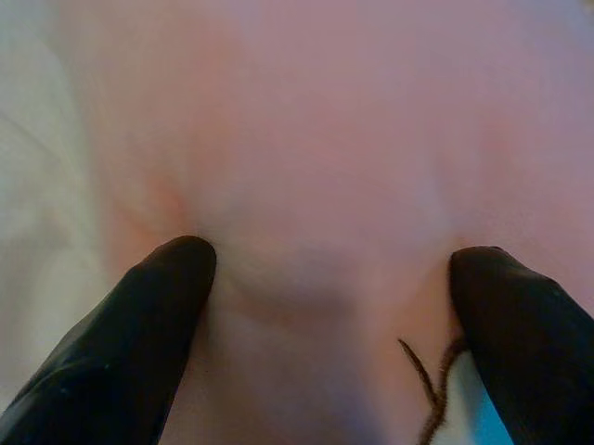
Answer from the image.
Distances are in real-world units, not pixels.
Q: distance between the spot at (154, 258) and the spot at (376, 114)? 6.0 cm or so.
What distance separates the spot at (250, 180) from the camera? 8.7 cm from the camera.
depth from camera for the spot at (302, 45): It's about 8.8 cm away.
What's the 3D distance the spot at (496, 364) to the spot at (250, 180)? Approximately 6.5 cm.
